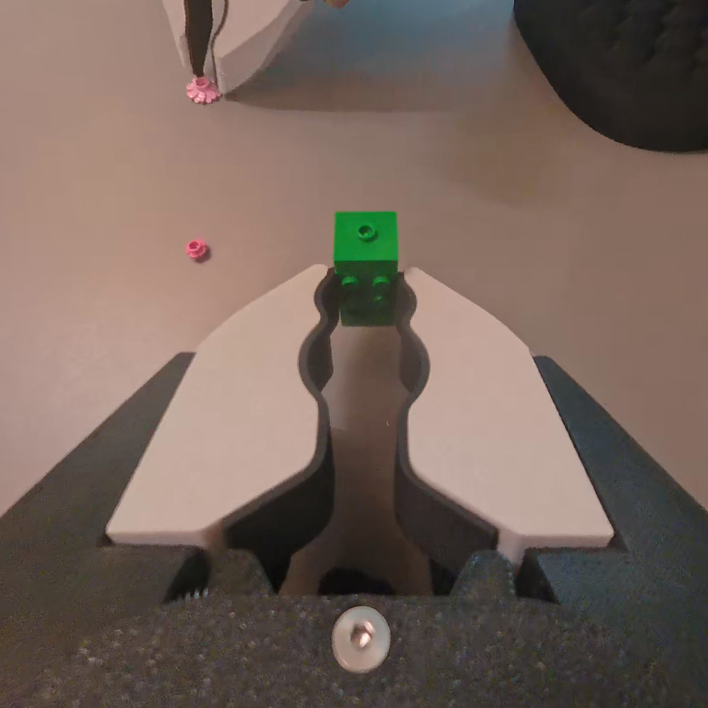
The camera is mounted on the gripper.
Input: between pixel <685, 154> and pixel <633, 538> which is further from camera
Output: Pixel <685, 154> is farther.
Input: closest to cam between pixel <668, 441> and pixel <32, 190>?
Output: Should be pixel <668, 441>.
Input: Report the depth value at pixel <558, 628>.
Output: Looks like 0.053m.
